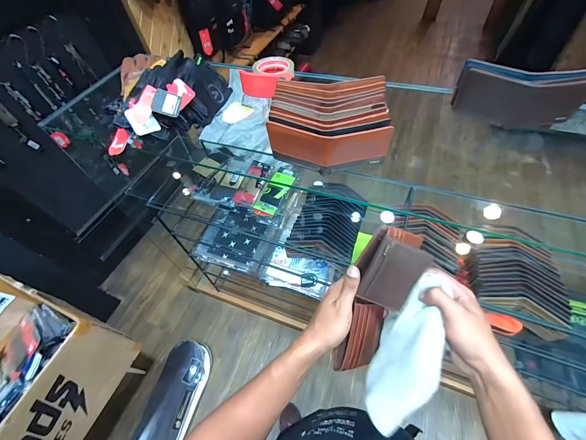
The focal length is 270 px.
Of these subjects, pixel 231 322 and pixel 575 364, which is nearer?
pixel 575 364

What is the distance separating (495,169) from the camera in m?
1.958

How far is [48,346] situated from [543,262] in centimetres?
152.1

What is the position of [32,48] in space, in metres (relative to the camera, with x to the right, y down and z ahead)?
(-0.988, -0.652, 1.022)

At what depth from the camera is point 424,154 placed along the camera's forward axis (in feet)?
6.896

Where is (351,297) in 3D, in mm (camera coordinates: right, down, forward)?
(81, 108, 373)

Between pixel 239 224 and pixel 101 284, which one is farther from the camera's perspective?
pixel 101 284

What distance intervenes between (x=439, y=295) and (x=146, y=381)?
5.044 ft

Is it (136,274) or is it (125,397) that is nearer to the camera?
(125,397)

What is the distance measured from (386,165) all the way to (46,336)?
2060 mm

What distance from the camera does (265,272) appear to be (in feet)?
3.434

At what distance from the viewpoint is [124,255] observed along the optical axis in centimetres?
167.5

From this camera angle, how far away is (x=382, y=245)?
359mm

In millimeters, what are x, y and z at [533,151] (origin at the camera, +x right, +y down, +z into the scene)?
(1595, -451, 1784)

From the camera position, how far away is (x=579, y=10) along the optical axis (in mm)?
1645

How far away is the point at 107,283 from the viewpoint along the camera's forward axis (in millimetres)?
1604

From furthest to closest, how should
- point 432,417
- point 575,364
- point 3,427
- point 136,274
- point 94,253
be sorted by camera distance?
point 136,274
point 94,253
point 432,417
point 575,364
point 3,427

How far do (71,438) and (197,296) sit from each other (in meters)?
0.723

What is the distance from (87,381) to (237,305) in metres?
0.730

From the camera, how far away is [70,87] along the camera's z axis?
1169mm

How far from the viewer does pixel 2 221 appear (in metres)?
1.014

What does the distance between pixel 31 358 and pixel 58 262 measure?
580 mm

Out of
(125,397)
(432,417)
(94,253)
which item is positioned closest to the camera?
(432,417)
